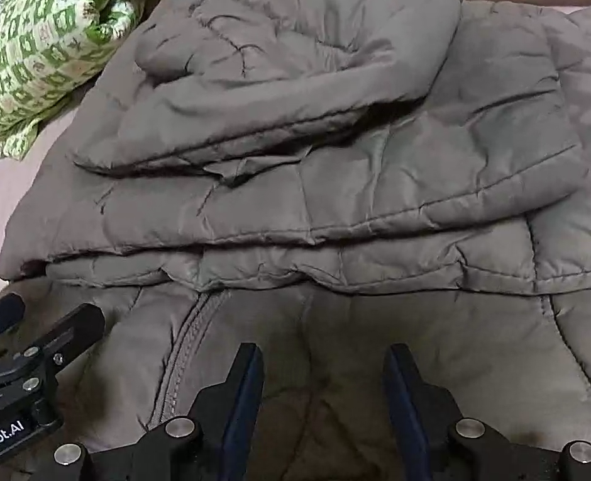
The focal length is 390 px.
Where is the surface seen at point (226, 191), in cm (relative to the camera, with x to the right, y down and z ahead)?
(-2.8, -2.0, 15.4)

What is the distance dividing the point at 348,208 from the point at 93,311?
13.0cm

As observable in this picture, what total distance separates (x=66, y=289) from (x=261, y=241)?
0.15m

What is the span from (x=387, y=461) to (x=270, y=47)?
176 millimetres

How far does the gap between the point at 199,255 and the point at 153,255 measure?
0.03 metres

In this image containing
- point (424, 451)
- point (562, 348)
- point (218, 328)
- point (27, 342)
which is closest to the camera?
point (424, 451)

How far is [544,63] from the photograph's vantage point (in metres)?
0.11

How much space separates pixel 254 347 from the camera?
0.11 meters

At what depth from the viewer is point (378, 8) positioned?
0.16 metres

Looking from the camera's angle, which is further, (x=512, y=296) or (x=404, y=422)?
(x=512, y=296)

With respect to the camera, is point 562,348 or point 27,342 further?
point 27,342

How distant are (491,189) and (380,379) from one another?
71 mm

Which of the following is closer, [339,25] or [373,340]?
[373,340]

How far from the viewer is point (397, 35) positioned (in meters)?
0.14

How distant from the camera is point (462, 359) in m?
0.11

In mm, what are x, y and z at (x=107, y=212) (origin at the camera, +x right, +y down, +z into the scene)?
(-93, -14, 174)

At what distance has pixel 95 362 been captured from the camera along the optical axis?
172mm

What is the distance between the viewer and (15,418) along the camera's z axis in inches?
3.83

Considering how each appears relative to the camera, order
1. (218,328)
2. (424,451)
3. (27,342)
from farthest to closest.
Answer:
(27,342), (218,328), (424,451)

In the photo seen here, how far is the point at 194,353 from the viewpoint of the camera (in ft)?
0.51

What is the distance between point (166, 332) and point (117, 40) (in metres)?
0.42

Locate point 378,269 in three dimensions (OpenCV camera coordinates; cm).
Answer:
(3.0, 1.0, 13.6)

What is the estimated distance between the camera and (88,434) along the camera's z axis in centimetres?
14.6
